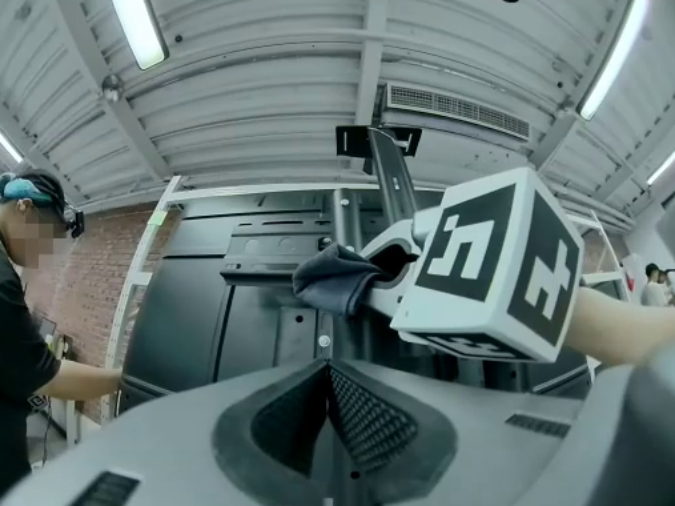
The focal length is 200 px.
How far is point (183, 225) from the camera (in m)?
0.52
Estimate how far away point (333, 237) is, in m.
0.30
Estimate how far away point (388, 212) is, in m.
0.36
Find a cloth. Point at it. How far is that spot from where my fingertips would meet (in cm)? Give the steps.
Where the fingertips would meet: pixel (336, 353), depth ≈ 11.0 cm
Cloth: pixel (332, 280), depth ≈ 18.9 cm
Ahead = object depth − fingertip depth = 18.9 − 11.0 = 7.9 cm
Right of the fingertips ≈ 0.1 cm
Down from the fingertips ≈ -3.5 cm
Total distance = √(ahead² + right² + down²) = √(7.9² + 0.1² + (-3.5)²) = 8.6 cm
